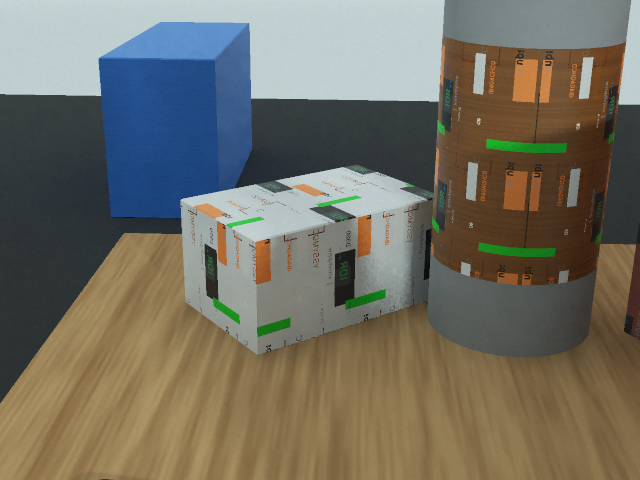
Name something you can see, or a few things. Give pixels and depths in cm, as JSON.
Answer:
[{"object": "box", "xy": [306, 254], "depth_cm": 44.9}]

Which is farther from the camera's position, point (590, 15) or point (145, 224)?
point (145, 224)

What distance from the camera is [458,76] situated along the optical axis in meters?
0.42

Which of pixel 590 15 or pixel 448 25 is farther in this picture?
pixel 448 25

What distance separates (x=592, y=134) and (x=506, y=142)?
0.04m

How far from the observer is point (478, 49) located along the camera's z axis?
0.41 meters

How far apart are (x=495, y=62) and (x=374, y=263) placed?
13.0 centimetres

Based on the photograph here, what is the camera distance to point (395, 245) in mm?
485

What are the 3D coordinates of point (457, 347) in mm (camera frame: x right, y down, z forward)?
(71, 56, 461)

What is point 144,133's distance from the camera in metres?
2.80

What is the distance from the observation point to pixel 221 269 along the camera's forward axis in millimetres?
464

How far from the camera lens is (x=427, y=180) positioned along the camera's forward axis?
332.7 centimetres

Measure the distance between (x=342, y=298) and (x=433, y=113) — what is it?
157.97 inches

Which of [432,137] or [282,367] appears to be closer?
[282,367]

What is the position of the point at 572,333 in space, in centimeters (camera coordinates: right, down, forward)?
(13.0, 4.8, 45.6)

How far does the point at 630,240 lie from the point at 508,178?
2.48m

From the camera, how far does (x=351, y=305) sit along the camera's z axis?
478 millimetres

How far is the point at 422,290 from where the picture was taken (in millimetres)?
508
